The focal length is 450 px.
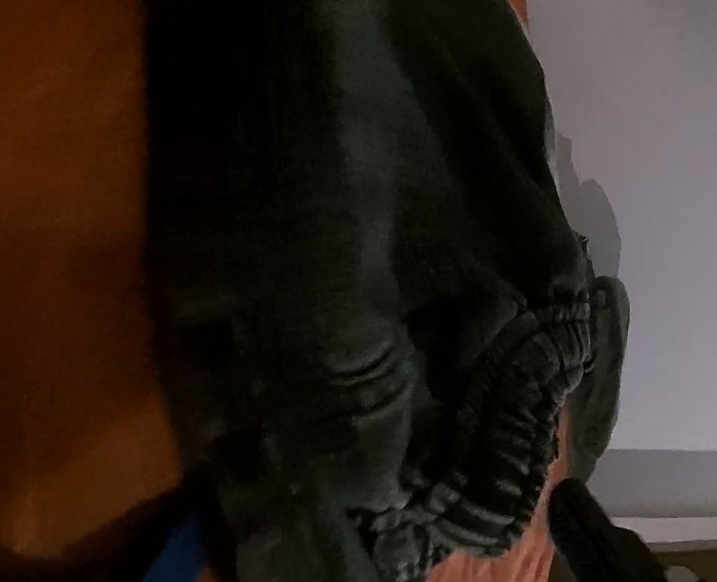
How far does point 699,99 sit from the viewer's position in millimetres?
957

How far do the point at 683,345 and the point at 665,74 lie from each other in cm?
82.1

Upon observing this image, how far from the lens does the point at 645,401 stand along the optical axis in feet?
3.640

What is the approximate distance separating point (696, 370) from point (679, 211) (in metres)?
0.471

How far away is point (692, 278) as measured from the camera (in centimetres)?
102.6

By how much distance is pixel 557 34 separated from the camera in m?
1.139

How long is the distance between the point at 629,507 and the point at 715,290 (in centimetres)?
74.6

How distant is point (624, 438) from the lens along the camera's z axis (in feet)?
3.757

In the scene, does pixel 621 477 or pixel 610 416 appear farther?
pixel 621 477

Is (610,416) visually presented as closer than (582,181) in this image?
Yes

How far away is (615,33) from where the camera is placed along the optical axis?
1.051 metres

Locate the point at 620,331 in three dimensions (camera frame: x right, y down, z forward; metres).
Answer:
(0.534, 0.068, 0.805)

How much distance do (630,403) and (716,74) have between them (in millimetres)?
1076

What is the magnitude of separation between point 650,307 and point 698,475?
22.56 inches

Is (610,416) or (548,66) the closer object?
(610,416)

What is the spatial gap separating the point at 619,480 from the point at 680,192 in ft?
2.984

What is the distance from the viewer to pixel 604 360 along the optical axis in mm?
810

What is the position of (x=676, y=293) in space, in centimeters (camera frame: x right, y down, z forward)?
(90.5, -2.5, 105.4)

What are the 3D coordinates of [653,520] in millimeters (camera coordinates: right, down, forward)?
(969, 720, 1089)

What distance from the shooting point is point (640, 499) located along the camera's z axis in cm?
111.7

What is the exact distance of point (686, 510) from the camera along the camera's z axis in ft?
3.390
